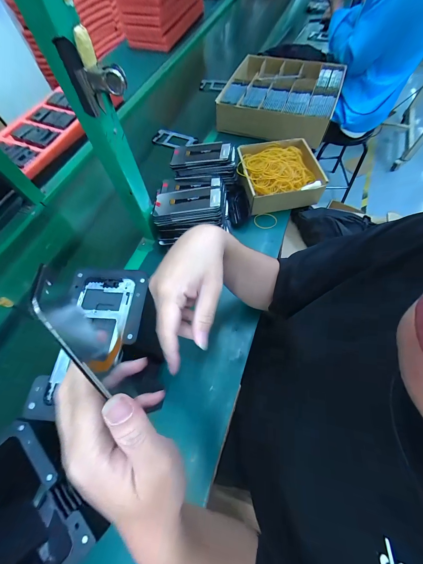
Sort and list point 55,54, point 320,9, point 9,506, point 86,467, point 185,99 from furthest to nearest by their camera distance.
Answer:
point 320,9
point 185,99
point 9,506
point 55,54
point 86,467

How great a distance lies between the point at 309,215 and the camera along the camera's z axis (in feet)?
1.841

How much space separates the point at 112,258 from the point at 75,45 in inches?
29.56

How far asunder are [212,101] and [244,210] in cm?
72.1

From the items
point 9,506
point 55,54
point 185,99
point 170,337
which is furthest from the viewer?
point 185,99

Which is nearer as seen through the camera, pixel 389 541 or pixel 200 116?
pixel 389 541

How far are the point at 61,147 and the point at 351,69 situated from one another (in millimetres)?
1156

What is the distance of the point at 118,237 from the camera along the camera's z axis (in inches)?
36.10

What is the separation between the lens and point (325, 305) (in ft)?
0.928

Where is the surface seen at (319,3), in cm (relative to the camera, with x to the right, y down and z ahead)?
(61.3, -158.6, 122.7)

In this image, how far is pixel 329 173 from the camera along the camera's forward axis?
5.678ft

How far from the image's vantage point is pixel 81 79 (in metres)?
0.267

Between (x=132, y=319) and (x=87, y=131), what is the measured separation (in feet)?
0.959

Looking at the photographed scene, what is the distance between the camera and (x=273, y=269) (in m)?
0.362

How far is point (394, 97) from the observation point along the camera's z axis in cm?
108.3

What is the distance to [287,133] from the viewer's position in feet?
2.308

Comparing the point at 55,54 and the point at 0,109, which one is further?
the point at 0,109

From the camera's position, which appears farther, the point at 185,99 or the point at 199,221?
the point at 185,99

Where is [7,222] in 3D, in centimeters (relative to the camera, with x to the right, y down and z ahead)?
(-58.7, -17.2, 62.1)

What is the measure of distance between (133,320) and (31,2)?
343 millimetres

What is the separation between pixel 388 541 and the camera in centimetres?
14.7

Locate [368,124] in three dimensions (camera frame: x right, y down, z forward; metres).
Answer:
(0.828, -0.826, 1.135)

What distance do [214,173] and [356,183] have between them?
1907 millimetres
